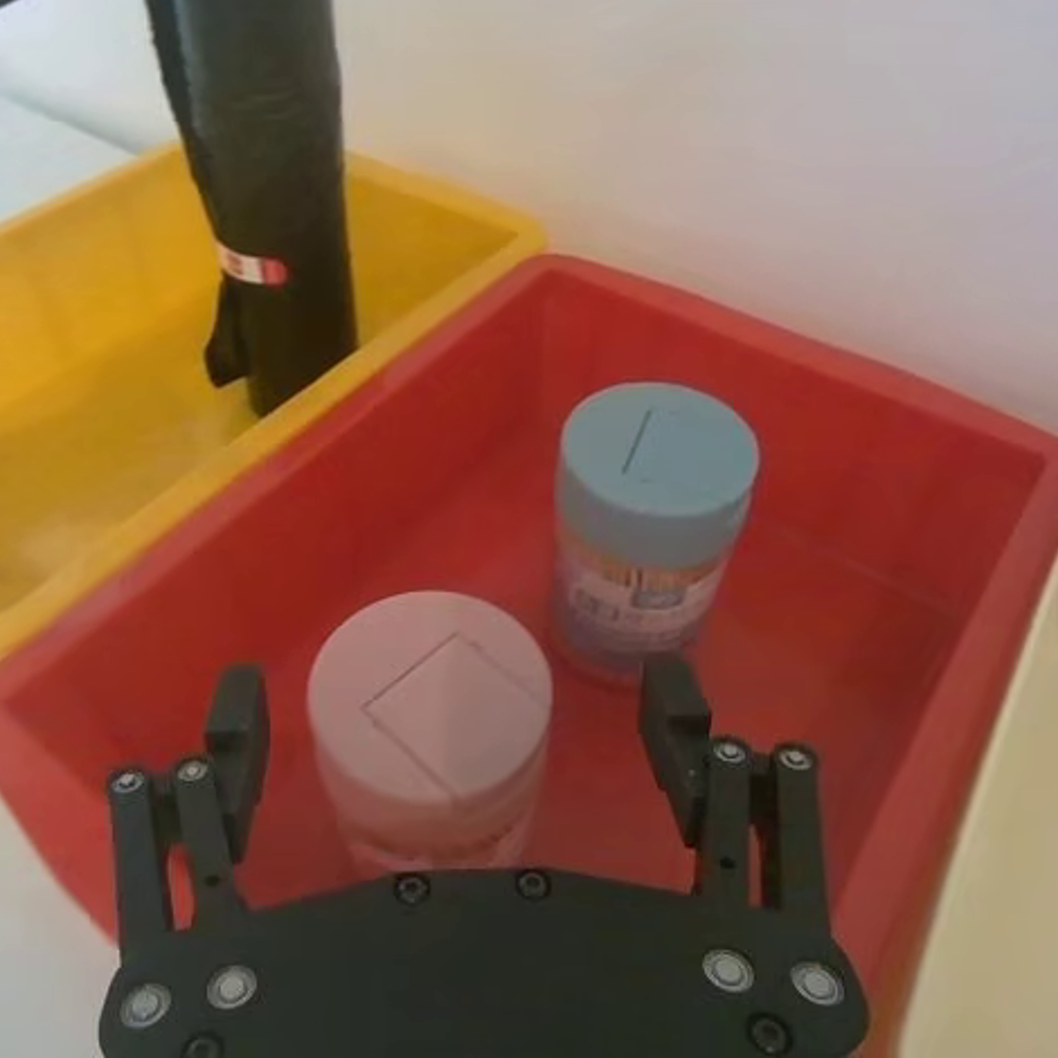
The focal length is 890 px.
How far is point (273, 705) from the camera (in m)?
0.268
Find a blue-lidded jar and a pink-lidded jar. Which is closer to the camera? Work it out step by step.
Blue-lidded jar: at (660, 521), depth: about 20.8 cm
Pink-lidded jar: at (431, 723), depth: about 17.0 cm
Depths: 17.0 < 20.8
Answer: pink-lidded jar
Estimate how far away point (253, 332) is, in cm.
31.7
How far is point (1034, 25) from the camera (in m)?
0.220
